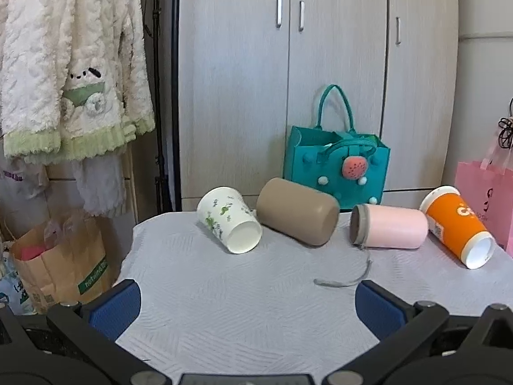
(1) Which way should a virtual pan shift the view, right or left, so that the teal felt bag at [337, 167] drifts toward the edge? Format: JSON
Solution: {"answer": "left"}
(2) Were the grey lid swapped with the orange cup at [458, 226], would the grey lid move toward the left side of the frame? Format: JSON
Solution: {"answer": "no"}
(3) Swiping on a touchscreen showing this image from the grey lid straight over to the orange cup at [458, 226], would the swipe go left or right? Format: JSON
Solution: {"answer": "right"}
